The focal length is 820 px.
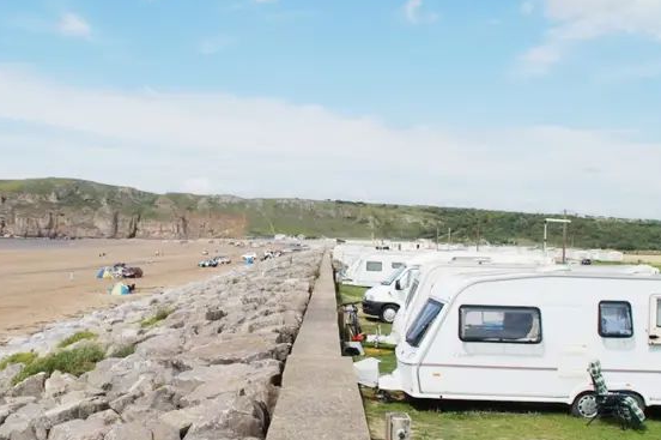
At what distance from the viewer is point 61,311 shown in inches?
1455

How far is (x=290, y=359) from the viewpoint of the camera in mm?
11154

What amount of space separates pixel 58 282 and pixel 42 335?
2842cm

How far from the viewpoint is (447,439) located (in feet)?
34.1

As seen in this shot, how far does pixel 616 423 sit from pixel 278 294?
10.6 m

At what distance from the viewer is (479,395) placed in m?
11.8

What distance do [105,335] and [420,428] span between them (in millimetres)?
11143

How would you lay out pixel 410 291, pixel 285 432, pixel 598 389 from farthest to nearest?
pixel 410 291 > pixel 598 389 > pixel 285 432

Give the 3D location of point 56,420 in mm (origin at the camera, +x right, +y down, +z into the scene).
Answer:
(-2936, 2151, 8608)

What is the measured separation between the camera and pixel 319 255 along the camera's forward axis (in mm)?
53826

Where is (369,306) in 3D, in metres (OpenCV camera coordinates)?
(1.15, 2.61, 24.90)

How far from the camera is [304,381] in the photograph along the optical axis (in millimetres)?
9465

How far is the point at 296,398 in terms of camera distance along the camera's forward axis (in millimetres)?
8536

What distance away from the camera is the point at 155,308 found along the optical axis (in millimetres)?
26567

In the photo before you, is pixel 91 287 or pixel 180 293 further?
pixel 91 287

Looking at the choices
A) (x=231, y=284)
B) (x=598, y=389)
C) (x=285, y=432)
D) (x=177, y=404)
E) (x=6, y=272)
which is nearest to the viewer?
(x=285, y=432)

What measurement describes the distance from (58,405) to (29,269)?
60.9m

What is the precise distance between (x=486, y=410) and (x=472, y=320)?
131cm

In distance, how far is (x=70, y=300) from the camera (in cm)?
4207

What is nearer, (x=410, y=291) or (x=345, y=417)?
(x=345, y=417)

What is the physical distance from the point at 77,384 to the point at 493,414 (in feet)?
19.5

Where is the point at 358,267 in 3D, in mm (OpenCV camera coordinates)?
(1266, 2218, 37998)

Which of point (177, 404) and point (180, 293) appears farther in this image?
point (180, 293)
